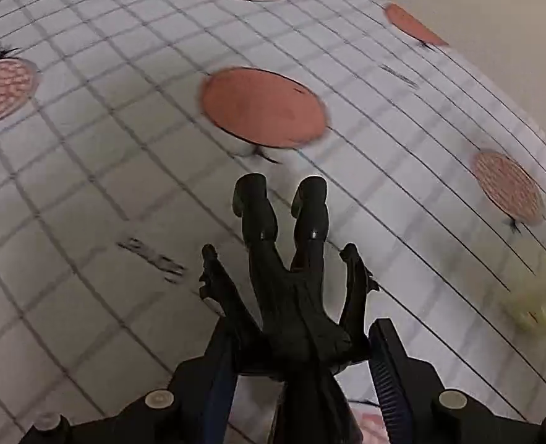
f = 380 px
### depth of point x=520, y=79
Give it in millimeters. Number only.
294

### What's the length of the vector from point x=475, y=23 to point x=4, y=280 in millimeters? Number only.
416

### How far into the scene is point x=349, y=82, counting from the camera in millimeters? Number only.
231

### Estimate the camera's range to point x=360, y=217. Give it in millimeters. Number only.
180

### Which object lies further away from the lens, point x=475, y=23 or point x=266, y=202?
point x=475, y=23

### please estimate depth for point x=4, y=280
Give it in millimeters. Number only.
122

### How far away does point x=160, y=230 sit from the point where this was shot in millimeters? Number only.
150

